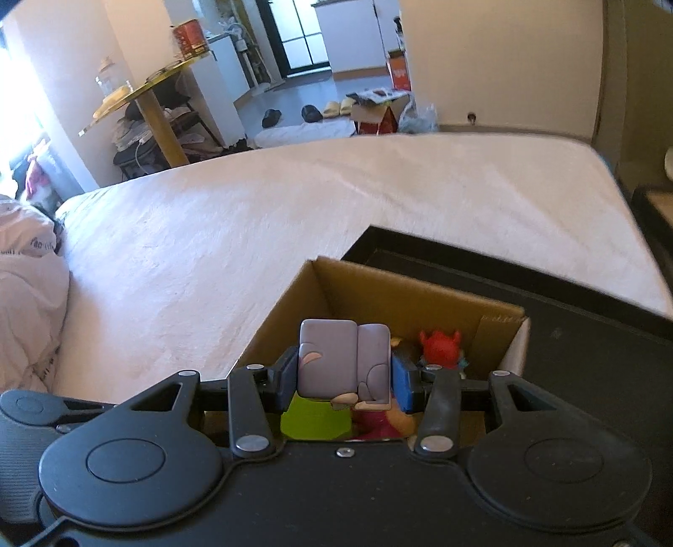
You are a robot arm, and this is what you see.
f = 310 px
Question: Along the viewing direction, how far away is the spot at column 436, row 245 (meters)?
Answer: 0.278 m

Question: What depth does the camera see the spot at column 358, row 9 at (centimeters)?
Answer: 155.6 cm

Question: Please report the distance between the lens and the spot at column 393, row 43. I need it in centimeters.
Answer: 172.1 cm

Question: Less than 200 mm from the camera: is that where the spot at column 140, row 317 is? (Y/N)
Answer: N

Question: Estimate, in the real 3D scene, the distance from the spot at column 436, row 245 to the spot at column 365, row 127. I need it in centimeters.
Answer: 118.5 cm

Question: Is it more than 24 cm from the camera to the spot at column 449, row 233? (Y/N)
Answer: Y

